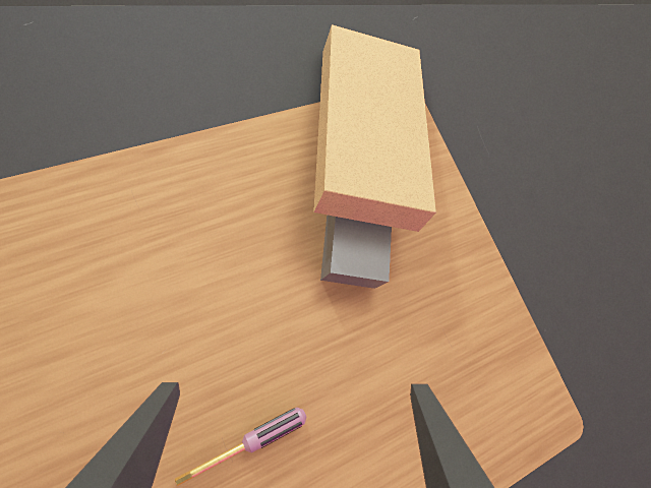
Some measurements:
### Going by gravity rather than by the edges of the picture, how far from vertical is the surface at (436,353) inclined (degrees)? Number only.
90

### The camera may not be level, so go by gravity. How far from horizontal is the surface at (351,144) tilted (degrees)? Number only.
12

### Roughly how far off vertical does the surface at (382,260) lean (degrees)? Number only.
90

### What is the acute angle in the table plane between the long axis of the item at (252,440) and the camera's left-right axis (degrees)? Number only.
25

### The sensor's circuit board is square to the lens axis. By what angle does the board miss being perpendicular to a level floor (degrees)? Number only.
68

